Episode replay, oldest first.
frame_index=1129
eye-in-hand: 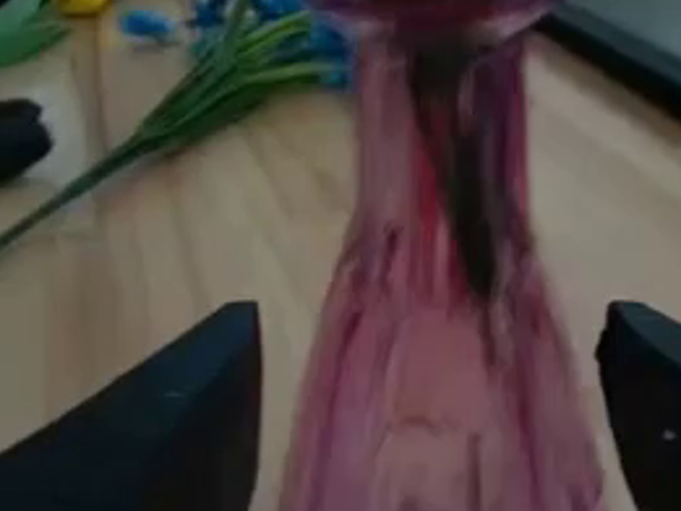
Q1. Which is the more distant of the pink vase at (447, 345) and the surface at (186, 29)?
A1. surface at (186, 29)

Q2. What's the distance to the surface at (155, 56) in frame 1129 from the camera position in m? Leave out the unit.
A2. 0.470

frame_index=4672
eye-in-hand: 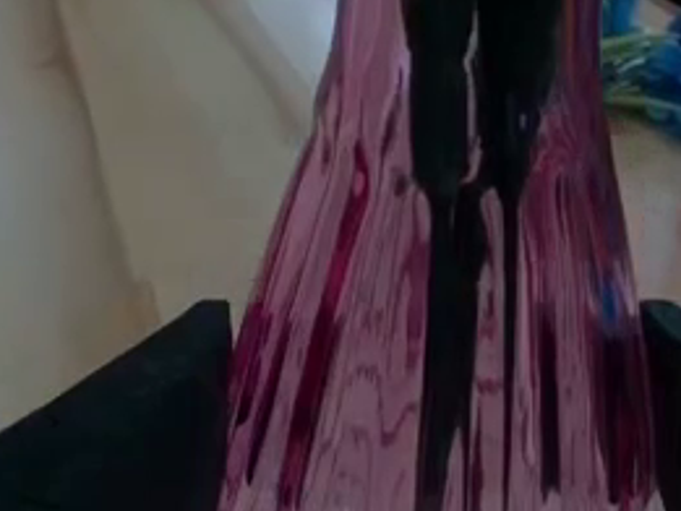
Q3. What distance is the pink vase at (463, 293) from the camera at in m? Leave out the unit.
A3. 0.086

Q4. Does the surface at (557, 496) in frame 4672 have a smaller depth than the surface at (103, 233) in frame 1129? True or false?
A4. True.

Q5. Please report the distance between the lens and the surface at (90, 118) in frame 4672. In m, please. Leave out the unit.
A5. 0.315

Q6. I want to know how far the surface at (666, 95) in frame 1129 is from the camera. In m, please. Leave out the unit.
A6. 0.368

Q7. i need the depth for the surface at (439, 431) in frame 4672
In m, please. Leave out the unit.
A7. 0.089

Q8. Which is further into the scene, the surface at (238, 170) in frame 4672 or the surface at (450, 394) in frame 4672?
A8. surface at (238, 170) in frame 4672

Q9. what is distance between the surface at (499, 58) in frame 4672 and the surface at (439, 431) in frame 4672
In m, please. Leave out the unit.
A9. 0.038

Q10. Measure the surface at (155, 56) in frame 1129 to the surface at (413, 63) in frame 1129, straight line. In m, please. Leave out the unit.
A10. 0.396

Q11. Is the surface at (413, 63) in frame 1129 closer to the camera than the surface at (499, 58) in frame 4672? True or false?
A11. False.

